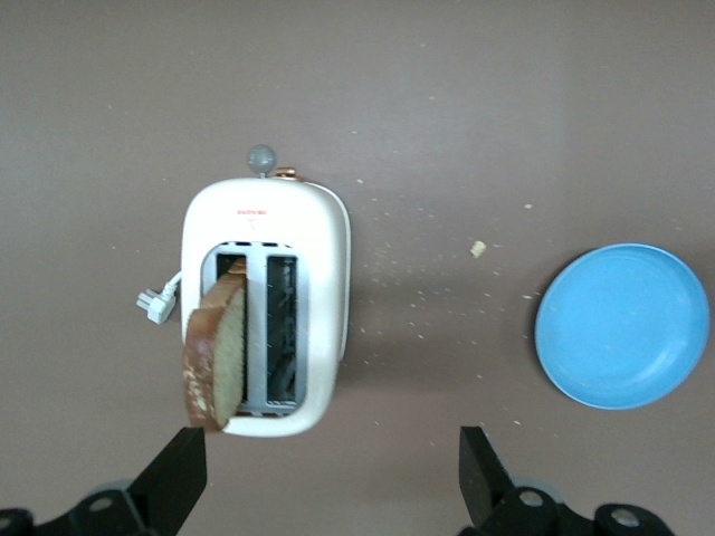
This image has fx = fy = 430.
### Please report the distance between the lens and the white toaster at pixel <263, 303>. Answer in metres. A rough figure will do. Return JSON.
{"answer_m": 0.36}

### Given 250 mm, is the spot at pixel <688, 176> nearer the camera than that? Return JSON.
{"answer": false}

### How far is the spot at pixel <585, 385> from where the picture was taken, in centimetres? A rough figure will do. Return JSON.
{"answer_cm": 52}

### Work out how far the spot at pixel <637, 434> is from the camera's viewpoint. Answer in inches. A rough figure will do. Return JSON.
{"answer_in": 21}

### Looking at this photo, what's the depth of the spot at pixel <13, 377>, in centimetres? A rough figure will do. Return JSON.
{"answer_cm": 54}

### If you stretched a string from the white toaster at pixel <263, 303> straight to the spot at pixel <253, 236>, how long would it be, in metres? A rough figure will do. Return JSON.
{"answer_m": 0.06}

